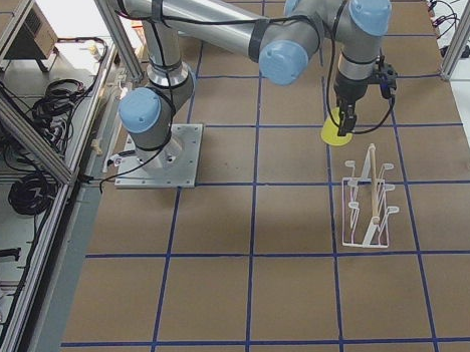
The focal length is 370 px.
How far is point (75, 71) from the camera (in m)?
2.388
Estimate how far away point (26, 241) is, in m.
1.789
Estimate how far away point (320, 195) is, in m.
1.160
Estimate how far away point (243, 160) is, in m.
1.226
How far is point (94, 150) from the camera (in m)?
2.242
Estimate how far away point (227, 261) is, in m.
1.055
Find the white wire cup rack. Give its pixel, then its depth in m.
(364, 197), 1.146 m
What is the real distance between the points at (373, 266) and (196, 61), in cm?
104.0
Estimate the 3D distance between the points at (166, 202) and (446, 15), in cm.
149.0
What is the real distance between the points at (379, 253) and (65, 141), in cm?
188.0
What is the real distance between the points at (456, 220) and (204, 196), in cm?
77.2
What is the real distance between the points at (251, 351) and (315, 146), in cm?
67.3
